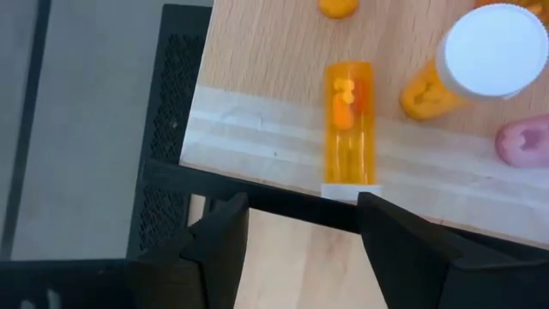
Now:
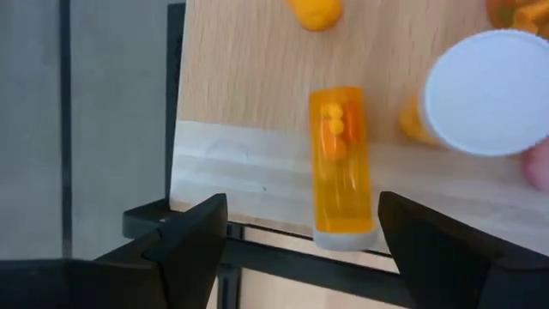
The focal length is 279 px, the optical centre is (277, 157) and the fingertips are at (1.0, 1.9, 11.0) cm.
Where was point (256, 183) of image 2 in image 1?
[268, 149]
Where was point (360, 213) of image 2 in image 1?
[366, 171]
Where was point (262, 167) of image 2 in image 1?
[274, 134]
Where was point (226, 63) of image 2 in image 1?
[250, 38]
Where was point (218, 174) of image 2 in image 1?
[232, 138]
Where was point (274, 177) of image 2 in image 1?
[286, 143]
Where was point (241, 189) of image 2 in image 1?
[253, 153]
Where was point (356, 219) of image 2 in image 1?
[361, 175]
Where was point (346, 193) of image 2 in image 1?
[354, 155]
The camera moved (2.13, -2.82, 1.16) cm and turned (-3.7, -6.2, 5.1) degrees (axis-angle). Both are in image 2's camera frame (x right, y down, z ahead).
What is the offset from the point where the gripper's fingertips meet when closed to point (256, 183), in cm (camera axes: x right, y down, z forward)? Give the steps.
Match in image 1: (268, 149)
Lens distortion: small
With the camera's turn undone = (268, 149) rotated by (3.7, 6.2, -5.1) degrees = (297, 130)
Shift in y = 130 - 183 = -53 px
Pixels from centre = 130 - 157 = -27 px
Depth = (focal length * move down - pixels from centre * move ahead) / shift = (279 * (-2.82) - (-27) * 1.16) / (-53) = (-786.78 - (-31.32)) / (-53) = -755.46 / (-53) = 14.3 cm
Right of the camera = (x - centre x) * depth / focal length = (256 - 277) * 14.3 / 279 = -1.1 cm
Down from the camera = (y - centre y) * depth / focal length = (183 - 157) * 14.3 / 279 = 1.3 cm
Offset = (right, down, depth) - fingertips = (-1.1, 1.3, 14.3) - (1.0, 1.9, 11.0) = (-2.1, -0.6, 3.3) cm
Between the fingers? no
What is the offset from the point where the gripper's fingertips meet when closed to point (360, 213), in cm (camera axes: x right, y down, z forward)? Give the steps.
Match in image 1: (366, 171)
Lens distortion: small
With the camera's turn undone = (366, 171) rotated by (3.7, 6.2, -5.1) degrees = (401, 144)
Shift in y = 144 - 213 = -69 px
Pixels from centre = 144 - 157 = -13 px
Depth = (focal length * move down - pixels from centre * move ahead) / shift = (279 * (-2.82) - (-13) * 1.16) / (-69) = (-786.78 - (-15.08)) / (-69) = -771.7 / (-69) = 11.2 cm
Right of the camera = (x - centre x) * depth / focal length = (360 - 277) * 11.2 / 279 = 3.3 cm
Down from the camera = (y - centre y) * depth / focal length = (213 - 157) * 11.2 / 279 = 2.2 cm
Offset = (right, down, depth) - fingertips = (3.3, 2.2, 11.2) - (1.0, 1.9, 11.0) = (2.3, 0.3, 0.2) cm
Between the fingers? maybe
